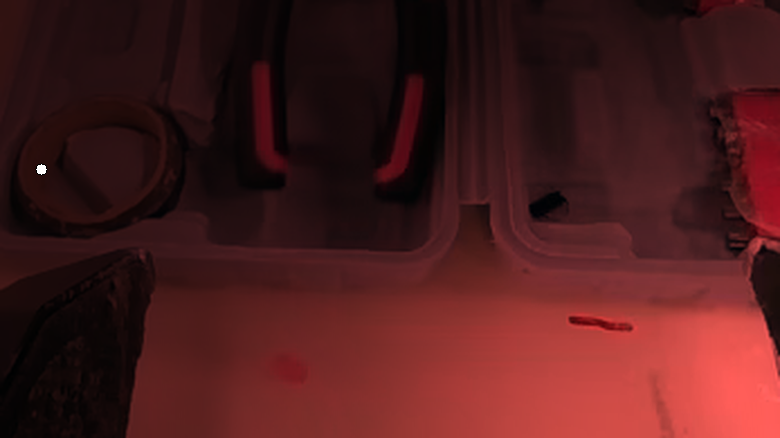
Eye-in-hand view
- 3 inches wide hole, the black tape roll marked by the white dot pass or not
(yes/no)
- yes
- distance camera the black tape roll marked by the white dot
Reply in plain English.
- I'd estimate 8.9 inches.
